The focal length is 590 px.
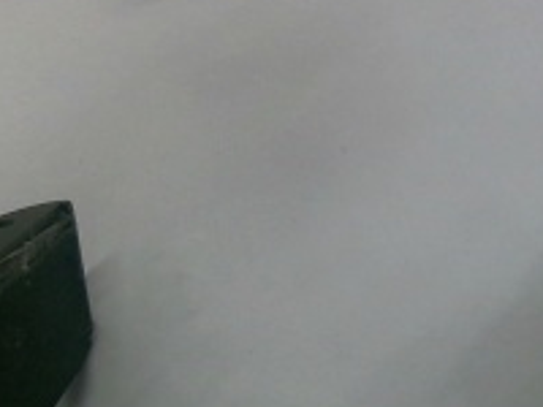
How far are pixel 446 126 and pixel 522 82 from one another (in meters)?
0.020

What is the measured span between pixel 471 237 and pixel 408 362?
1.01 inches

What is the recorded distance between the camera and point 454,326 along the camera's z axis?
94 millimetres

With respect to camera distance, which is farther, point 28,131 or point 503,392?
point 28,131

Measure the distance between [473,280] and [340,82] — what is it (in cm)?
4.7

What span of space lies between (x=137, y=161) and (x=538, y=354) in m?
0.078

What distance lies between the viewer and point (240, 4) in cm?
12.9

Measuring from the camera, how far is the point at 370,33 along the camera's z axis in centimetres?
12.3

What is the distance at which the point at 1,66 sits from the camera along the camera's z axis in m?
0.124

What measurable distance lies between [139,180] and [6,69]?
0.038 m

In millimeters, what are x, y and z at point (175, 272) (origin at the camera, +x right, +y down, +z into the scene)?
(-16, 12, 102)

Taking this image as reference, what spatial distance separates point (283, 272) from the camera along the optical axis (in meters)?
0.101

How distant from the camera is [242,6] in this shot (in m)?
0.128

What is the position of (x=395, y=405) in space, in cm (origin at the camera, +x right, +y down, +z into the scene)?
(1.9, 3.2, 8.9)

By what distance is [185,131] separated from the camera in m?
0.115

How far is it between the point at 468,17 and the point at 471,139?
31 millimetres

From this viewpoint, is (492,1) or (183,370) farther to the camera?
(492,1)

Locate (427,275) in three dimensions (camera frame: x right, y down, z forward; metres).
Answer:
(0.027, 0.012, 0.099)

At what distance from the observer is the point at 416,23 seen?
0.124 meters

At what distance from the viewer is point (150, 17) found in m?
0.128
